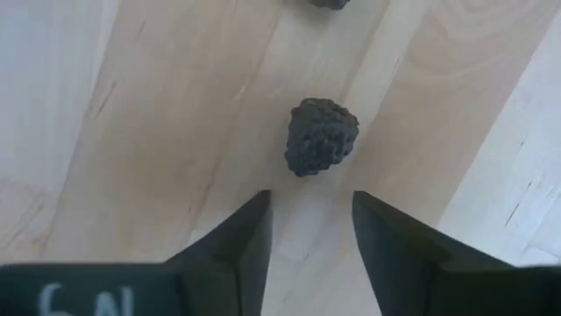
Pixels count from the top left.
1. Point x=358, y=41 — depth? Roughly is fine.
4 in
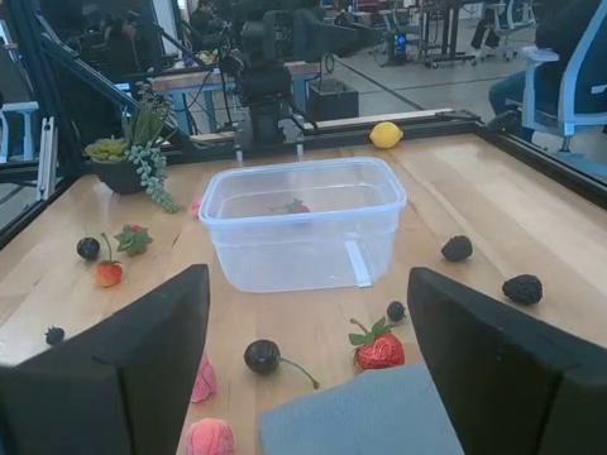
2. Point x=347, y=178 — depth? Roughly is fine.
16 in
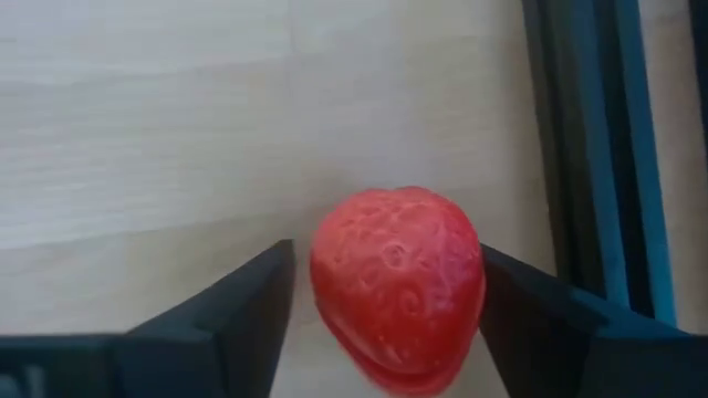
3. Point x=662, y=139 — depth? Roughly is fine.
4 in
